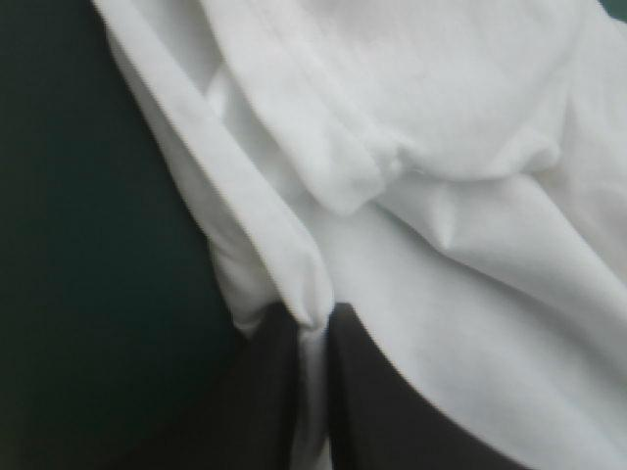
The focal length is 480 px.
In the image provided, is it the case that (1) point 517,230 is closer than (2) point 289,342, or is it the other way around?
(2) point 289,342

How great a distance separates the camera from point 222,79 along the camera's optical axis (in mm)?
130

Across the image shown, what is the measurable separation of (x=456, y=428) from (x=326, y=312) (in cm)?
5.0

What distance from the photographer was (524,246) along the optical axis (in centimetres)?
13.7

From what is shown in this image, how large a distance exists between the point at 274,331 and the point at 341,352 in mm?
16

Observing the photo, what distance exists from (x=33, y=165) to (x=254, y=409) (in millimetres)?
90

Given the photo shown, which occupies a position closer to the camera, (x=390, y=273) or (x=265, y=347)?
(x=265, y=347)

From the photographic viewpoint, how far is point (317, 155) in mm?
117

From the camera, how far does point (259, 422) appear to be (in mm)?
69

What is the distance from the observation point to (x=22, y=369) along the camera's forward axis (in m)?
0.11

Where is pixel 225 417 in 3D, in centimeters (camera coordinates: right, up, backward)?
(-1.2, -3.0, -7.1)

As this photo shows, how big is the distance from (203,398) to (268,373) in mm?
12

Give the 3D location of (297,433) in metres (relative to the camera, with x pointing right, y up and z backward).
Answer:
(-0.003, -0.052, -0.115)

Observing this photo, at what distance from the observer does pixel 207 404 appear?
0.07 m

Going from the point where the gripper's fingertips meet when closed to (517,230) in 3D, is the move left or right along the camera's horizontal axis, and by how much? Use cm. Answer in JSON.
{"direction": "right", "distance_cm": 5.7}

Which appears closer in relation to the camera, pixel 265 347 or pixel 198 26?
pixel 265 347

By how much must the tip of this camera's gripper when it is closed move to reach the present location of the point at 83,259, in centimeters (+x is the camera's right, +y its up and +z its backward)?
(-5.9, 1.9, -0.5)

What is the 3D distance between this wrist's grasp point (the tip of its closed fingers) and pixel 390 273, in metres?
0.03

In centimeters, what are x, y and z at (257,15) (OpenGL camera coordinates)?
(-1.3, 4.9, -12.2)

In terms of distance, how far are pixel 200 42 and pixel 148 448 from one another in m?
0.10

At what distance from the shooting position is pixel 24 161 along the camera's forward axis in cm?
12.3

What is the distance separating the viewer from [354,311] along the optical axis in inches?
4.36

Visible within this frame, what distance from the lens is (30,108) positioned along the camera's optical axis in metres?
0.13
